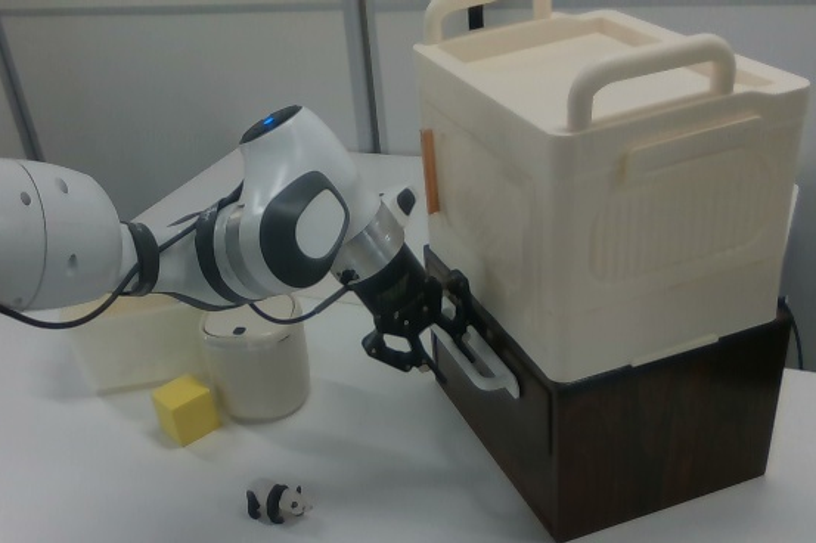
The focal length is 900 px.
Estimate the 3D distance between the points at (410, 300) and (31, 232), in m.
0.428
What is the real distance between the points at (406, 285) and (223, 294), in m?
0.191
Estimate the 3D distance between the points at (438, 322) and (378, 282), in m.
0.099
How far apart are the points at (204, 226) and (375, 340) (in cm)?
23.8
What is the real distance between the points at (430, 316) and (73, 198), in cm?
44.2
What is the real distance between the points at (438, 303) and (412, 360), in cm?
7.4
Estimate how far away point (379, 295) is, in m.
0.918
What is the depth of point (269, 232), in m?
0.780
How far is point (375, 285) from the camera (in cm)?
90.9
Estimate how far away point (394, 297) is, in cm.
91.9
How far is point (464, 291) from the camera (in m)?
0.963
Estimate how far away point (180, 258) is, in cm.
84.5
